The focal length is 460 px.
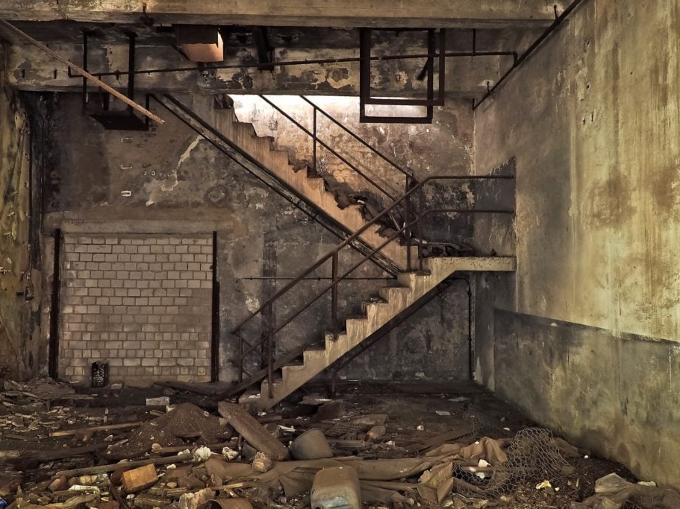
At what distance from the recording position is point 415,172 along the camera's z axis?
8.14 meters

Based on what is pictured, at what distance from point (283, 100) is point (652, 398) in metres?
6.76

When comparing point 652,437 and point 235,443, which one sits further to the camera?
point 235,443

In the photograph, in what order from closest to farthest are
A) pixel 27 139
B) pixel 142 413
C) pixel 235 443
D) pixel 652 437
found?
pixel 652 437, pixel 235 443, pixel 142 413, pixel 27 139

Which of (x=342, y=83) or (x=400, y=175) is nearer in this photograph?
(x=342, y=83)

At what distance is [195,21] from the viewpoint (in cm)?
522

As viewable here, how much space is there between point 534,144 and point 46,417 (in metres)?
7.03

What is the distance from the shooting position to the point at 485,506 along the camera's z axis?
3757 millimetres

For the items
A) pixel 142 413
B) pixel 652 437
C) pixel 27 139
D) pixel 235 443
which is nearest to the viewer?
pixel 652 437

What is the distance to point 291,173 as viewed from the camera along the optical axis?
7050mm

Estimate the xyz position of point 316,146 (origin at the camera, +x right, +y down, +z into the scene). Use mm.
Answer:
(-407, -1894, 8033)

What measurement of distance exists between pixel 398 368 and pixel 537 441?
3.67 metres

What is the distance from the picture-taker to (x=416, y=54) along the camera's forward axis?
677 cm

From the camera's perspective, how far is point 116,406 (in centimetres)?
637

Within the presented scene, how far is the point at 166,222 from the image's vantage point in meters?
7.65

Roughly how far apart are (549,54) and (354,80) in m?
2.65

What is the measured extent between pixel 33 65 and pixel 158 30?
2.30 metres

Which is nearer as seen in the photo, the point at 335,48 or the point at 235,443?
the point at 235,443

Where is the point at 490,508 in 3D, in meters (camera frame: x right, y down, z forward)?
(1.22, 2.05, 3.73)

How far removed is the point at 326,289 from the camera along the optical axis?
5.69m

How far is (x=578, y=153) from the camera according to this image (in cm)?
479

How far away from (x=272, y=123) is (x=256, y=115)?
0.32 meters

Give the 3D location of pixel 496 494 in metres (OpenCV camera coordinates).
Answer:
(1.33, 2.04, 3.92)
